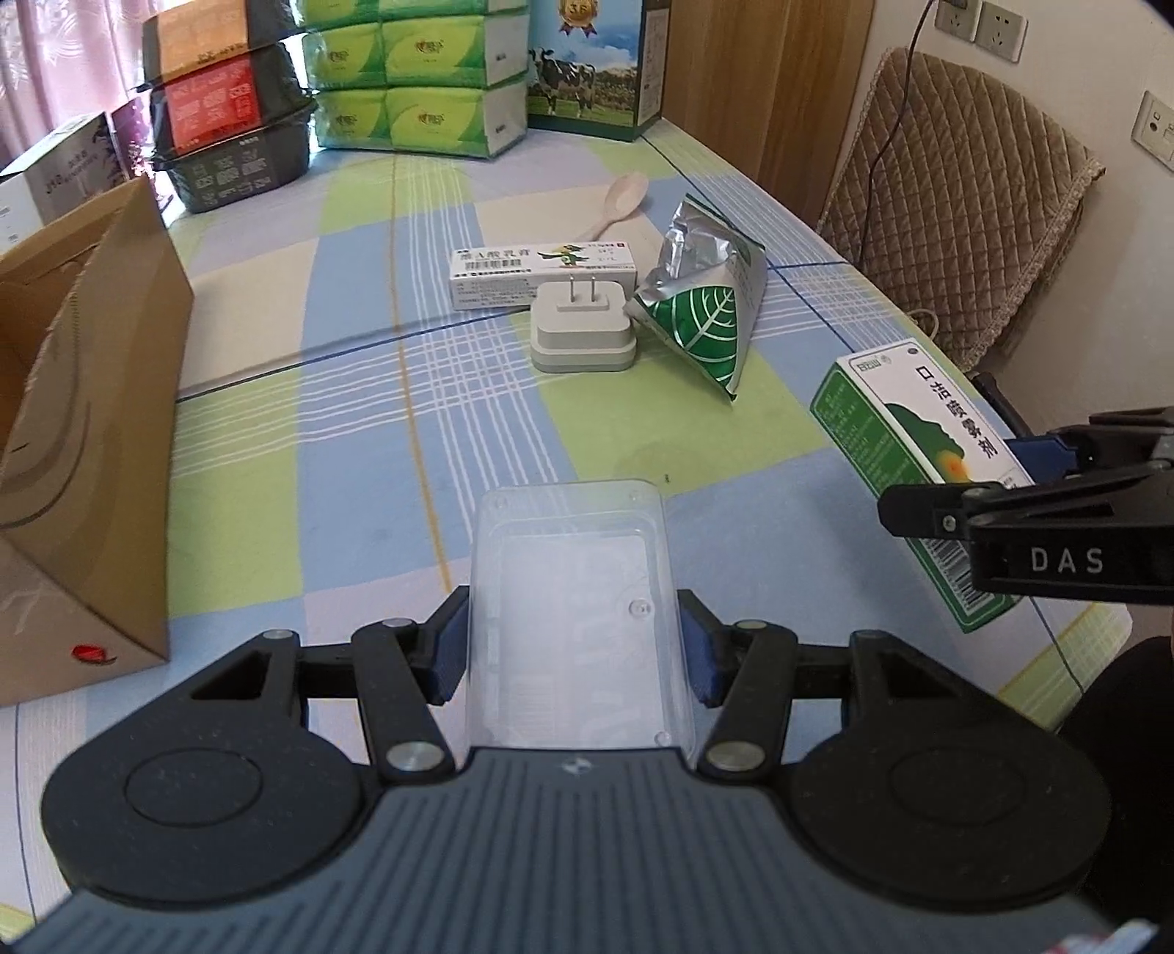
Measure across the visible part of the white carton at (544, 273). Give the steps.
Actual size ~ 12.3 cm
Edges: (449, 279), (635, 268)
Size in pixels = sqrt((635 - 449)**2 + (279 - 268)**2) = 186 px
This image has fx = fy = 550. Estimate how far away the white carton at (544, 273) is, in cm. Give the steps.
Depth = focal length * actual size / size in pixels = 550 * 12.3 / 186 = 36.4 cm
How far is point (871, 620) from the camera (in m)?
0.227
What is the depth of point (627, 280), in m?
0.353
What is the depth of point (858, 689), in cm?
7.2
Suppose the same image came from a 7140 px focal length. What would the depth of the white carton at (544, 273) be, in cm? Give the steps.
Depth = focal length * actual size / size in pixels = 7140 * 12.3 / 186 = 472.2 cm
